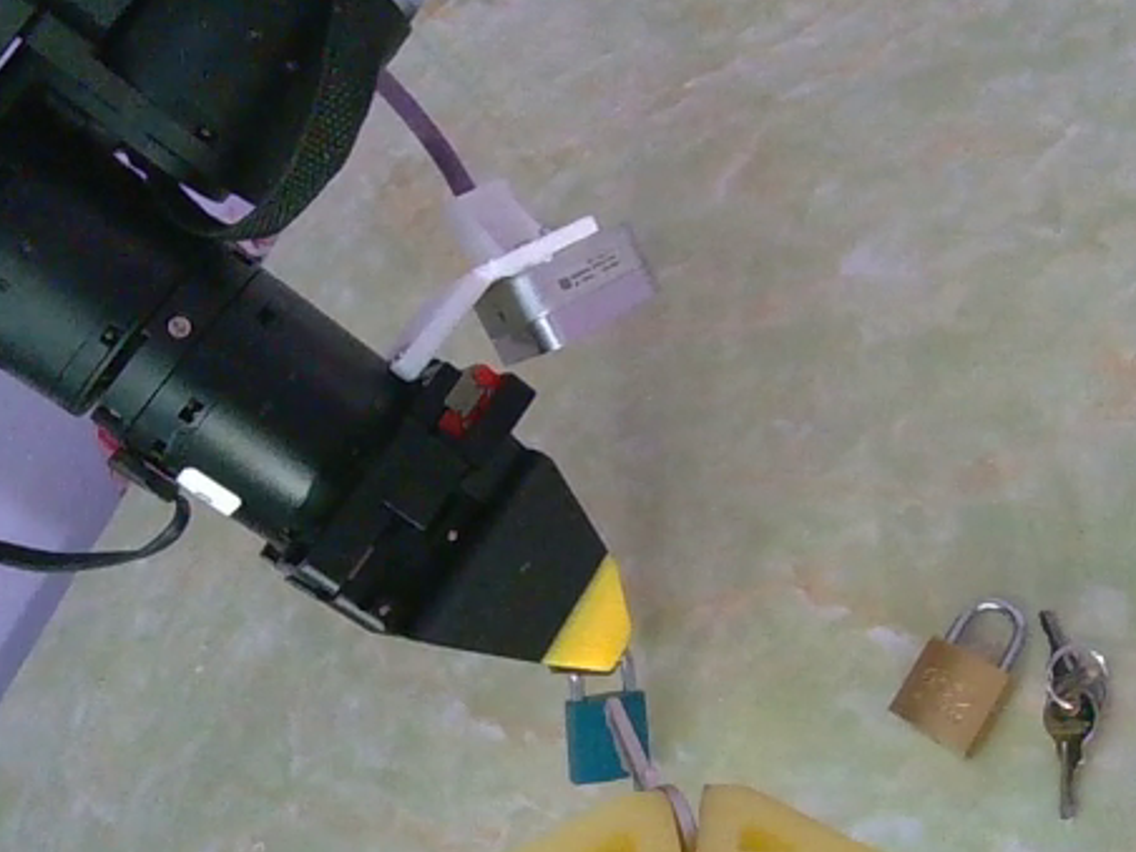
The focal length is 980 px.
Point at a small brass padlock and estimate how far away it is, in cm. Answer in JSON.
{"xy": [953, 692], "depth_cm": 25.9}
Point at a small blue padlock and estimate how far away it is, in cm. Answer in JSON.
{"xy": [591, 747], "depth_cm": 29.9}
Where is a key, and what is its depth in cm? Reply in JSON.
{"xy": [1071, 725], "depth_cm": 24.5}
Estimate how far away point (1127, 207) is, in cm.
31.4
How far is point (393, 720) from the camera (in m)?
0.384
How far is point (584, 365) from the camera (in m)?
0.427
